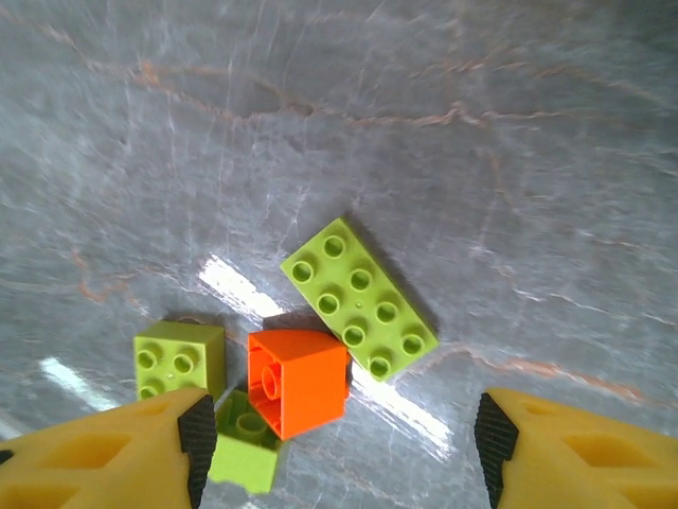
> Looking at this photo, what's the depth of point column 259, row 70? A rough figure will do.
roughly 6 inches
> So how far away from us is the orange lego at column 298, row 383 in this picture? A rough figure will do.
roughly 6 inches
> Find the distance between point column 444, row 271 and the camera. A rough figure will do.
roughly 6 inches
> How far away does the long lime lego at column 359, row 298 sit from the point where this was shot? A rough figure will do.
roughly 6 inches
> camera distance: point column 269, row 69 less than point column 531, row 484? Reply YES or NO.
NO
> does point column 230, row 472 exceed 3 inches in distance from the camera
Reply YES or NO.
YES
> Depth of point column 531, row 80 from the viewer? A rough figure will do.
roughly 6 inches
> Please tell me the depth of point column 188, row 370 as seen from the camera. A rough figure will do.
roughly 7 inches
